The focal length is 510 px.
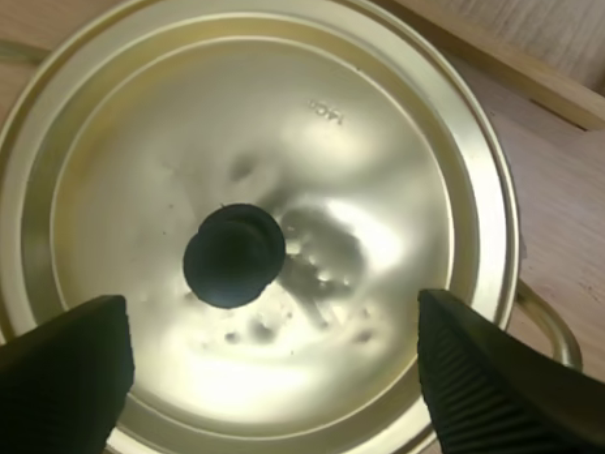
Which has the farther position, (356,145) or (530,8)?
(530,8)

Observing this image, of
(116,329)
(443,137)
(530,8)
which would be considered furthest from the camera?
(530,8)

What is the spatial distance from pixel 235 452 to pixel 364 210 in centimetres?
9.3

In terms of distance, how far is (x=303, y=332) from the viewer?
0.561ft

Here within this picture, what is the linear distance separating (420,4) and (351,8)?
5.9cm

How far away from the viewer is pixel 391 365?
17.1cm

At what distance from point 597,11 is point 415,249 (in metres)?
0.141

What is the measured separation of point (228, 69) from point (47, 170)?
67 mm

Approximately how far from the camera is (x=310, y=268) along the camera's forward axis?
16.7 cm

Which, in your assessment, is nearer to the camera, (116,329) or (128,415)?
(116,329)

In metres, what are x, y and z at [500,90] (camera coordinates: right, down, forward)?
(0.089, -0.062, 0.221)

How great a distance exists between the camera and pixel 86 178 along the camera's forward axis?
6.73 inches

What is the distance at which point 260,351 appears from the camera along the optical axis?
0.567 feet

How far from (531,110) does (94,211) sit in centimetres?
18.6

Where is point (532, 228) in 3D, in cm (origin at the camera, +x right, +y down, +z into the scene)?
(10.6, 0.1, 22.9)

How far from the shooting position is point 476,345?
0.283 ft

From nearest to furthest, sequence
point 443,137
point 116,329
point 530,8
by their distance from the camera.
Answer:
point 116,329 < point 443,137 < point 530,8

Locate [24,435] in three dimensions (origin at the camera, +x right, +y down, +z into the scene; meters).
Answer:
(-0.044, 0.033, 0.084)

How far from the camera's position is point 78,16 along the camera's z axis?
0.749ft

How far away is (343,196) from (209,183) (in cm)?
4.4

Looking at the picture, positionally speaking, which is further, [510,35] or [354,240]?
[510,35]

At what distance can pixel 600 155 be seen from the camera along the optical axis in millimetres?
222

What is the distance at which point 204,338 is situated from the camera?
0.567 feet
